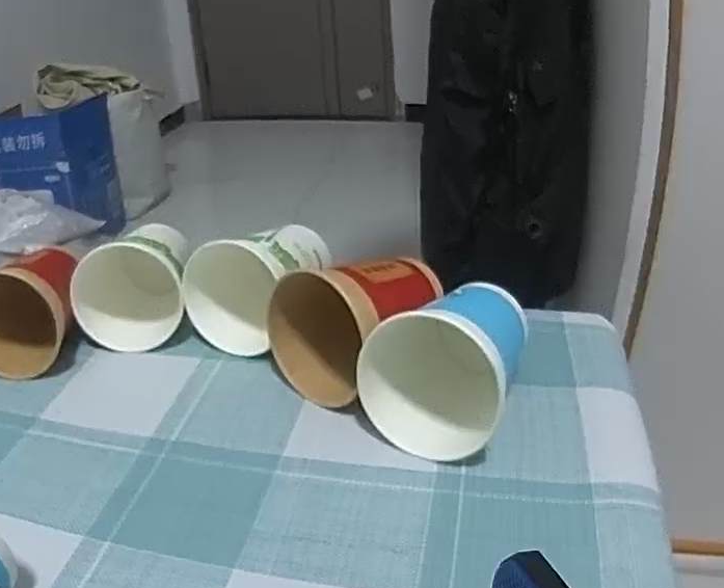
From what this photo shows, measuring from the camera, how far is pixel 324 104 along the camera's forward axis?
259.4 centimetres

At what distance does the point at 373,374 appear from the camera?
0.295 m

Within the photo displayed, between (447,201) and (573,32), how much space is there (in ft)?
0.679

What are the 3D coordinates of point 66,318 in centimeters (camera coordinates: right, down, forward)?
(-16.8, 1.2, 34.1)

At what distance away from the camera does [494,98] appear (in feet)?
1.768

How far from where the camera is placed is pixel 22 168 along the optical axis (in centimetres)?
132.5

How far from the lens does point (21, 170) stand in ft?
4.358

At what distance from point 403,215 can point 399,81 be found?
105.5 cm

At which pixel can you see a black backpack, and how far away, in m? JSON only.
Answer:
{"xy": [507, 84], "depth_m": 0.529}

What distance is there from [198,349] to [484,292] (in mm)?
170

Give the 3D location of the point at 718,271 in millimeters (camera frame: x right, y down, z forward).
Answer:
(276, -24, 438)

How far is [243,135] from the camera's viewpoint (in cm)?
241.7

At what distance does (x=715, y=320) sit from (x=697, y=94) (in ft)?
0.576

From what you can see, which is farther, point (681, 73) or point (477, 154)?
point (477, 154)

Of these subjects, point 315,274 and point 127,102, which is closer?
point 315,274

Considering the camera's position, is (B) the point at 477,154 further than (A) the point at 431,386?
Yes

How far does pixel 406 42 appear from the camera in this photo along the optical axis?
7.950 feet

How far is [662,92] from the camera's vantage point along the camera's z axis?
39.0 centimetres
